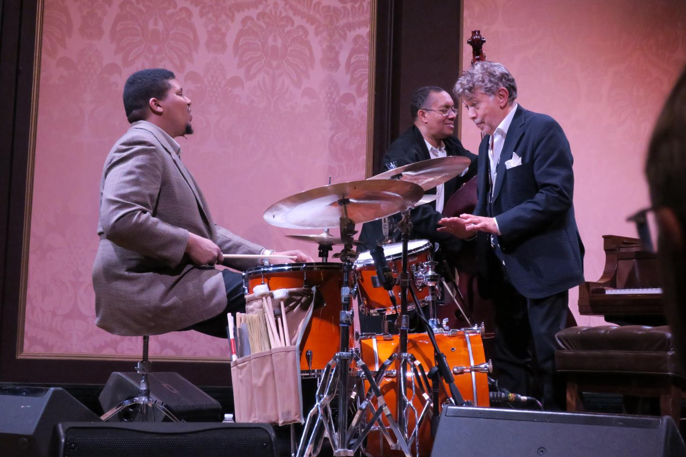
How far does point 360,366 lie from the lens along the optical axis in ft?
15.5

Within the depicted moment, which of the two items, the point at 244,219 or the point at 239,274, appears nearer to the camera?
the point at 239,274

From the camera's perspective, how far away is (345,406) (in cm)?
465

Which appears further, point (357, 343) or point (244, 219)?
point (244, 219)

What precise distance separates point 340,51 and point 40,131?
1976 millimetres

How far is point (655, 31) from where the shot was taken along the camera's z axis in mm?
10079

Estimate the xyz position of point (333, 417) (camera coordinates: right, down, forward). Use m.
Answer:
(-0.05, 1.07, 8.08)

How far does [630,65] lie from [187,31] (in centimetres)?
314

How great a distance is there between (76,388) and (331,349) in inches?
141

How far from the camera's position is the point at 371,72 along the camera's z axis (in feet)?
30.0

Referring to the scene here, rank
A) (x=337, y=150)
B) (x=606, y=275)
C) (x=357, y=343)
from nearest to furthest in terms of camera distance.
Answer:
(x=357, y=343) → (x=606, y=275) → (x=337, y=150)

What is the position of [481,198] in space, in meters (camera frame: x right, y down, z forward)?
(0.65, -0.14, 6.65)

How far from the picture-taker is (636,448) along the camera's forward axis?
2.89 m

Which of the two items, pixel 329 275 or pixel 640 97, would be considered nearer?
pixel 329 275

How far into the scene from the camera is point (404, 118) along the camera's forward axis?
8.85 metres

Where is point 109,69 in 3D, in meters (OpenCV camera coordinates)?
(-1.44, -0.98, 8.80)

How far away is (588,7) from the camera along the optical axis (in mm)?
9892

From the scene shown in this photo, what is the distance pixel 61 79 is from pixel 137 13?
64 centimetres

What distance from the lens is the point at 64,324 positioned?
8.55 m

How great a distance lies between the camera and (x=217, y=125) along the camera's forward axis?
901 cm

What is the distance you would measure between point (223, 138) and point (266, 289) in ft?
13.7

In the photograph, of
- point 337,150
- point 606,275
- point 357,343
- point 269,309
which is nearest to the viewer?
point 269,309

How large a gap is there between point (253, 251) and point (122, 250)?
3.26 ft
